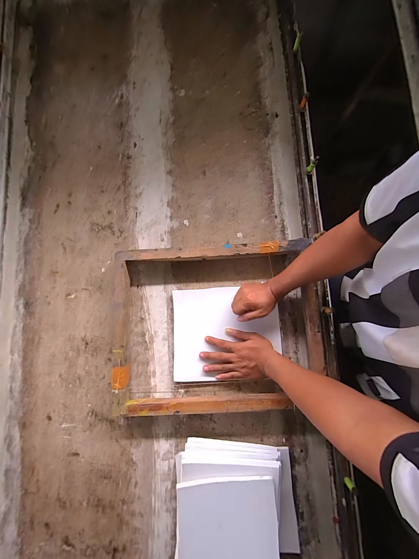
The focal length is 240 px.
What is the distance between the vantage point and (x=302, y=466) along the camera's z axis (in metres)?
0.566

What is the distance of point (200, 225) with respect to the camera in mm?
671

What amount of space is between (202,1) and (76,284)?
89.8 centimetres

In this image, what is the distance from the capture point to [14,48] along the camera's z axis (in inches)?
28.22

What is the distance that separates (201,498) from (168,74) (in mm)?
1083

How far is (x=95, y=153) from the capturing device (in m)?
0.703

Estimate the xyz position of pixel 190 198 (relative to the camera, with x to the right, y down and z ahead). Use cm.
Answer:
(-5.4, -22.8, 67.9)

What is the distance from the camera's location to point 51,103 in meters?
0.707

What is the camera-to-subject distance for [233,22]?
0.730m

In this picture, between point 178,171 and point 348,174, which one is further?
point 348,174

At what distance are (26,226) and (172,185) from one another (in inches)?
16.66

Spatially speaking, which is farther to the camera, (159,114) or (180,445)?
(159,114)

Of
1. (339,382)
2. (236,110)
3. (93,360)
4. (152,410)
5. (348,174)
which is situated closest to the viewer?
(339,382)

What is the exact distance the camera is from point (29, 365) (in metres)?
0.631

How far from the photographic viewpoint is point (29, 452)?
59.7 centimetres

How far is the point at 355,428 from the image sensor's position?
1.057 feet

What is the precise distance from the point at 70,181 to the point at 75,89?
266 millimetres

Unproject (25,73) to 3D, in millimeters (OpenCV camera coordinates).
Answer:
(-545, -612, 718)

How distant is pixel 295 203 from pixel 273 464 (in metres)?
0.627

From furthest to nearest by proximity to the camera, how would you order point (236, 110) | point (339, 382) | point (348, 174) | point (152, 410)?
point (348, 174) → point (236, 110) → point (152, 410) → point (339, 382)

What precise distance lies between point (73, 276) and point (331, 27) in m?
1.369

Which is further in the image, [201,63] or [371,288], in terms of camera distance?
[201,63]

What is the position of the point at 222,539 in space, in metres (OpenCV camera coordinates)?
(0.027, 0.515, 0.478)
